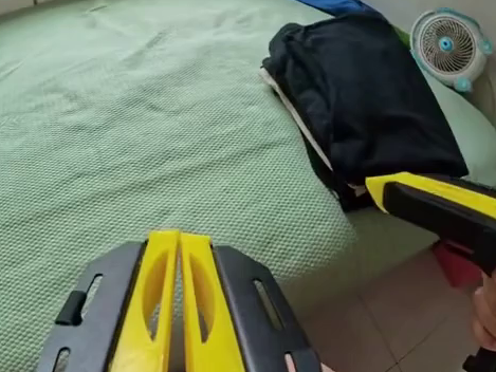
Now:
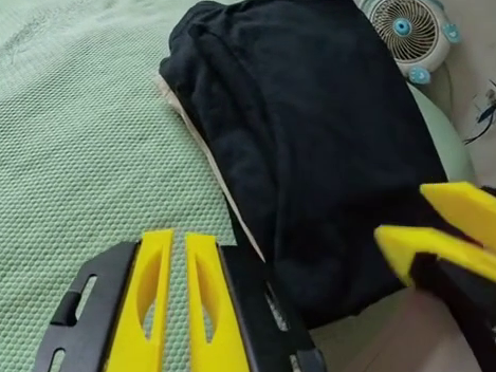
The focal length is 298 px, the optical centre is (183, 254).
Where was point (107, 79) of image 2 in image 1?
[225, 71]
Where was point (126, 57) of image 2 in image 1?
[236, 59]
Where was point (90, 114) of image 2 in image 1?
[217, 89]
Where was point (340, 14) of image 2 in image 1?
[376, 30]
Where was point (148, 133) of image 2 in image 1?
[254, 102]
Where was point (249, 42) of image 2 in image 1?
[317, 46]
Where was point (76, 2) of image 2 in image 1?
[191, 20]
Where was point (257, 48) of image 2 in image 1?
[322, 49]
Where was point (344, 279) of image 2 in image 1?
[372, 161]
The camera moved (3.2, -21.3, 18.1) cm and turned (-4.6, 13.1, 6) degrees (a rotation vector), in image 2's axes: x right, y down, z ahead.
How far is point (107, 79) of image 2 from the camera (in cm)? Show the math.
In image 1: (225, 71)
Lens distortion: too large to triangulate
Depth by eye: about 43.3 cm
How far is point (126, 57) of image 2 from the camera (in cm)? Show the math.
In image 1: (236, 59)
Lens distortion: too large to triangulate
Depth by eye: about 46.9 cm
